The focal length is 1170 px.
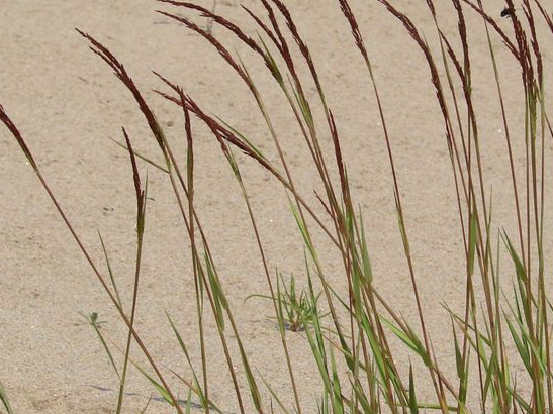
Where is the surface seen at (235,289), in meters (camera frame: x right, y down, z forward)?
(-0.10, 0.21, 2.98)

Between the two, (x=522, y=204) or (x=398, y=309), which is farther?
(x=522, y=204)

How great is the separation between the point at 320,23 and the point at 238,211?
1177mm

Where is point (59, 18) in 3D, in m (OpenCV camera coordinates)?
(-0.73, -0.64, 4.03)

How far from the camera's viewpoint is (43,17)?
4025mm

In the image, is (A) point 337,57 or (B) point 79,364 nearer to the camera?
(B) point 79,364

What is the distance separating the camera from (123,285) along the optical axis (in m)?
2.94

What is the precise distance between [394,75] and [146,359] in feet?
5.82

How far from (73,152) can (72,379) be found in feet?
3.55

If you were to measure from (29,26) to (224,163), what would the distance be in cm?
88

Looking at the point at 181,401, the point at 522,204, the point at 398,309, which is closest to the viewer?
the point at 181,401

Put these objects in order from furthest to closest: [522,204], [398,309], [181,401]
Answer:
[522,204], [398,309], [181,401]

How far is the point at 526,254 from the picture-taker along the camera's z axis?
1.84m

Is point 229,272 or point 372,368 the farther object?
point 229,272

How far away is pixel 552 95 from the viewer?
4.15m

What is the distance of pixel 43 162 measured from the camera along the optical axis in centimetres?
339

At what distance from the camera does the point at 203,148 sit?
362 cm

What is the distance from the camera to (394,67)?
4131 millimetres

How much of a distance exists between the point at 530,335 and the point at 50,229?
161cm

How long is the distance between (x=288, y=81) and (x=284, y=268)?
1.11 meters

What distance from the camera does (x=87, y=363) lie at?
2570mm

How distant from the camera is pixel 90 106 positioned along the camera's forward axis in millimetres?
3641

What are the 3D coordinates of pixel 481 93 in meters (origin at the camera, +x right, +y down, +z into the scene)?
(0.73, -0.40, 4.10)
